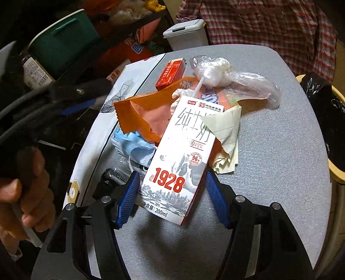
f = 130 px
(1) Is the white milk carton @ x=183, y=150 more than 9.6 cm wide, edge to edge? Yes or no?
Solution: no
